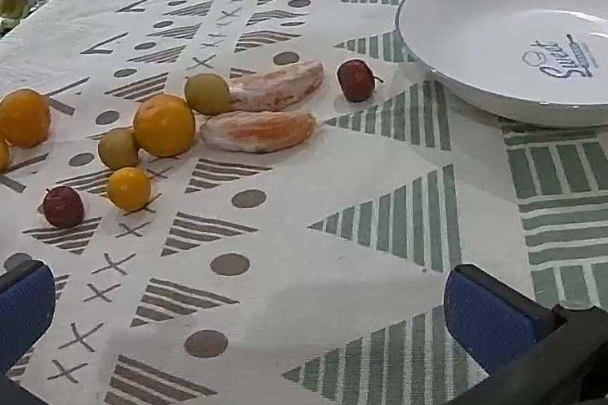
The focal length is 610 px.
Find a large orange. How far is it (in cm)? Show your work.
Location: (163, 122)
Edges: (132, 125), (195, 125)
Size in the image = 195 - 132 = 63 px
Real size: about 3.9 cm
Distance = focal length * real size / size in the image = 610 * 3.9 / 63 = 37.8 cm
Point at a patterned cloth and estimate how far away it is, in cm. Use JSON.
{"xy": [271, 295], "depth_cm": 26.8}
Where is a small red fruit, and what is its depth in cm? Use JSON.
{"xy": [63, 206], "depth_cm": 33.6}
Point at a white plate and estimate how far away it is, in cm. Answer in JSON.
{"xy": [553, 40], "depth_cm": 37.6}
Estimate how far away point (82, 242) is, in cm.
32.8
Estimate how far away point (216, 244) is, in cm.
30.4
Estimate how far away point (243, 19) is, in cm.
50.7
